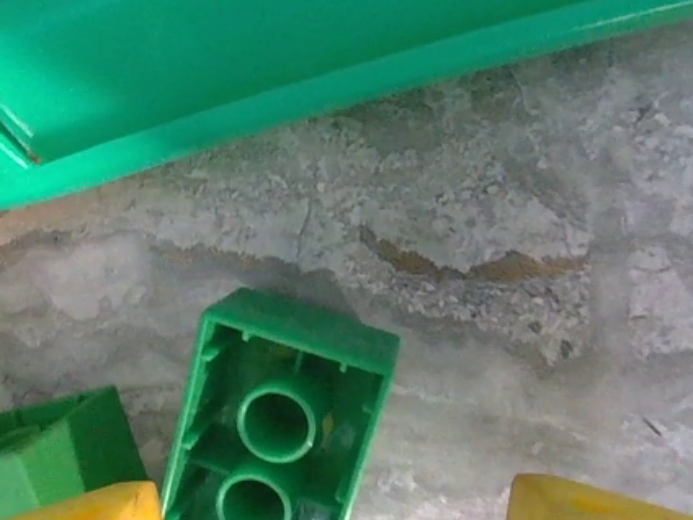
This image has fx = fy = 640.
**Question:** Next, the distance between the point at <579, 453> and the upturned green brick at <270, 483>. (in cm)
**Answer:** About 5.8 cm.

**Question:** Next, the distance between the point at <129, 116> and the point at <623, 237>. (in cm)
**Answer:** About 8.3 cm.

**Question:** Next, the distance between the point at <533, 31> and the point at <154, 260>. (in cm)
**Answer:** About 8.2 cm.

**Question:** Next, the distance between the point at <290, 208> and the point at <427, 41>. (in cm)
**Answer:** About 4.9 cm.

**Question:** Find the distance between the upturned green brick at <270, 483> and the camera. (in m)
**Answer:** About 0.104 m.

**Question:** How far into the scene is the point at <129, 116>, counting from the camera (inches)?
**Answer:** About 3.2 in.

